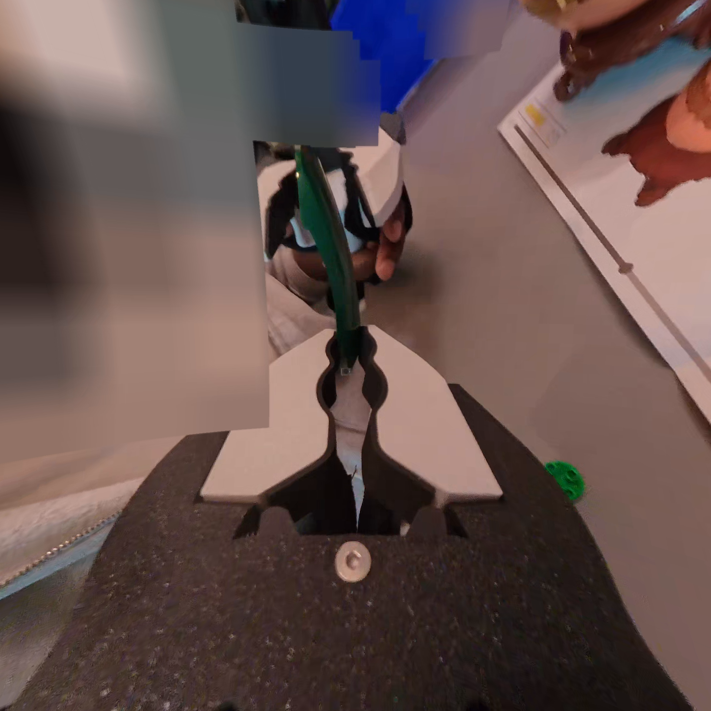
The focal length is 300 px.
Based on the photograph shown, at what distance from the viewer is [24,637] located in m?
0.164

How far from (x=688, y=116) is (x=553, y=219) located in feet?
0.186

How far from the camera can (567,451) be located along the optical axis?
0.135 meters

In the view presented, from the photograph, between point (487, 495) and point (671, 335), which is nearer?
point (487, 495)

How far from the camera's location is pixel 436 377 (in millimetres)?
97

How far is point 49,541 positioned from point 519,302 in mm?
287

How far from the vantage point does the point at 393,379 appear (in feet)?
0.312

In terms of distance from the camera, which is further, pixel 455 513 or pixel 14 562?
pixel 14 562

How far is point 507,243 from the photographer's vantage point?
186 mm

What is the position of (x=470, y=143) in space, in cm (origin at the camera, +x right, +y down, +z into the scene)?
(9.1, -16.8, 23.6)

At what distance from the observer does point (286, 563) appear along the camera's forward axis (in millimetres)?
49

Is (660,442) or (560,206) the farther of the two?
(560,206)

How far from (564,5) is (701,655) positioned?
0.802 feet

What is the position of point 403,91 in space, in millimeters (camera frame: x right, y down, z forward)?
(51, -280, 317)

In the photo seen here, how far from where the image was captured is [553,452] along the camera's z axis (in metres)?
0.139

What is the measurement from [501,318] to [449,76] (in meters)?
0.264

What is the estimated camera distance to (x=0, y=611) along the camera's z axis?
164 mm

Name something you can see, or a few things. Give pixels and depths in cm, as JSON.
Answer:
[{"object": "grey table", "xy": [481, 269], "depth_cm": 19.8}]
